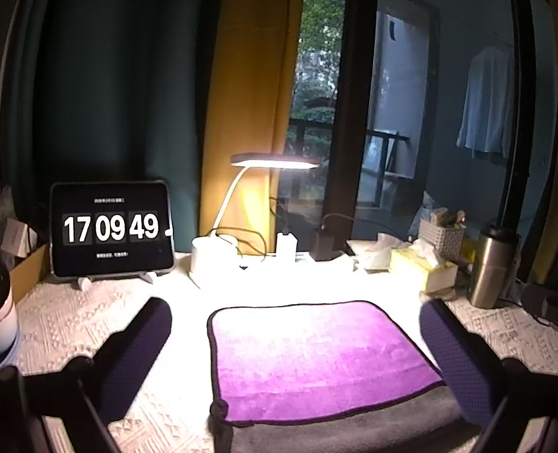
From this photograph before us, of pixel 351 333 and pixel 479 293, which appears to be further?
pixel 479 293

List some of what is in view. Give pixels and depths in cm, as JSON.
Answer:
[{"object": "tablet clock", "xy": [113, 229], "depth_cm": 49.9}, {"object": "lit desk lamp", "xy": [275, 161], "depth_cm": 41.2}, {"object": "folded towel", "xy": [320, 355], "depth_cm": 37.9}]

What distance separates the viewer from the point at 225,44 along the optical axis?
46.6 centimetres

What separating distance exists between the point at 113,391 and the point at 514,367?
0.386 feet

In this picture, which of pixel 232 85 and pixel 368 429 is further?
pixel 232 85

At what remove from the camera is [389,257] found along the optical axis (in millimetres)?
652

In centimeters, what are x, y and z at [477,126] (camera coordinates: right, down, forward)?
(136.0, -67.8, 163.0)

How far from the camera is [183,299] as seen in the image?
0.479m

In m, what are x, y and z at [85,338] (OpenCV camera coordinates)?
(-0.271, 0.158, 0.331)

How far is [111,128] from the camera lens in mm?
500

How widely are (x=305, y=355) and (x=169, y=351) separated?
0.600 feet

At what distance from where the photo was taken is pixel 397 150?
8.253ft

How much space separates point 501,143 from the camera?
146.3 cm

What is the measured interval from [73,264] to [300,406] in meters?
0.445

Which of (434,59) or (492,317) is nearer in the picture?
(492,317)

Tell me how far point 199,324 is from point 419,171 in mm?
2387

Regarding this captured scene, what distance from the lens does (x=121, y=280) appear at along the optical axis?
49.9cm

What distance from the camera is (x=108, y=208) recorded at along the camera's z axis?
50.1cm
